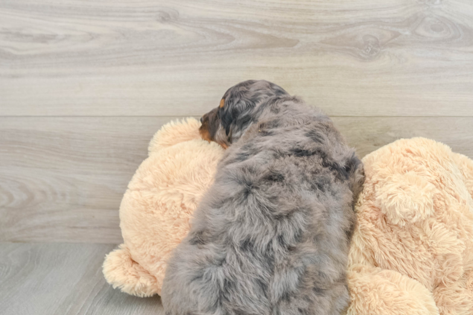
How far into the scene is the cream teddy bear at (161, 206), counting from the camera?
A. 232 cm
B. 141 cm
C. 382 cm
D. 86 cm
D
